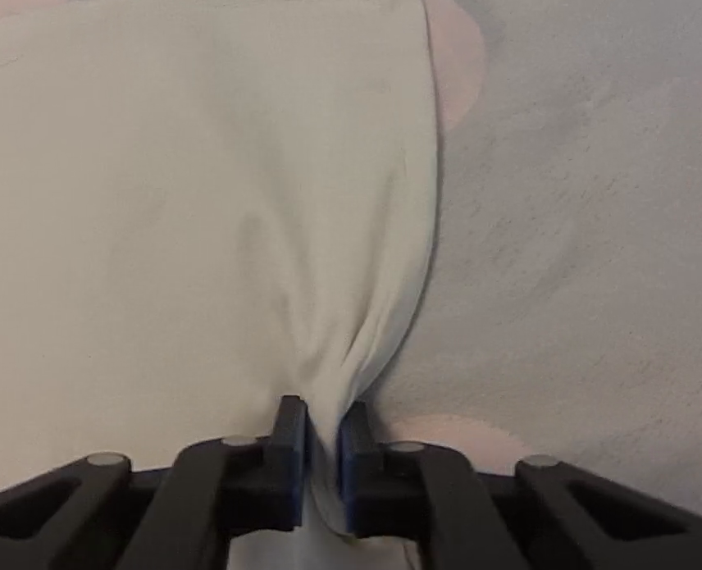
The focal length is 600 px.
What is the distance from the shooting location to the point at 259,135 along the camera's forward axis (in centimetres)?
18.4

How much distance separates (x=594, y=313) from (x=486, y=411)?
4.2 cm

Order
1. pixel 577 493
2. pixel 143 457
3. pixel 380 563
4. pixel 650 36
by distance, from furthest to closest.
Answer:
pixel 650 36 → pixel 143 457 → pixel 380 563 → pixel 577 493

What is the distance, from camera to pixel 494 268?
17.4cm

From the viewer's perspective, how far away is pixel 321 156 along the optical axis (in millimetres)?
184

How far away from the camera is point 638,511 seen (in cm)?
7.4

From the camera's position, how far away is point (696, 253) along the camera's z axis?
16.6 centimetres

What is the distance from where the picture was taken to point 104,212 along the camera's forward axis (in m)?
0.19

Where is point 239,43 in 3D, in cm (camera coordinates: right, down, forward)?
(-3.8, -8.2, 19.5)

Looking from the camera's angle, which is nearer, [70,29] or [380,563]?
[380,563]

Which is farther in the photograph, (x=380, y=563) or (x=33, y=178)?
(x=33, y=178)

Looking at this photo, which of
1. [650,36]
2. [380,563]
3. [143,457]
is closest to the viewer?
[380,563]

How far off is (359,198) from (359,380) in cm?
5.3

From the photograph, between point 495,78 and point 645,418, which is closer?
point 645,418

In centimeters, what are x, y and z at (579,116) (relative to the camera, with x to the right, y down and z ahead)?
(7.4, -5.4, 18.3)

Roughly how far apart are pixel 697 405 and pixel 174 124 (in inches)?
7.00

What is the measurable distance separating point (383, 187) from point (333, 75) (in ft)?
0.15

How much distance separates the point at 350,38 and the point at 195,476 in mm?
163

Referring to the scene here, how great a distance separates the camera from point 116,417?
0.18m

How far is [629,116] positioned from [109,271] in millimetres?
176

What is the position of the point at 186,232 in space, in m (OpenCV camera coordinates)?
(-0.049, -0.016, 0.179)

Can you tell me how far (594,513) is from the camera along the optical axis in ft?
0.26

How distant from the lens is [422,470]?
9.3cm
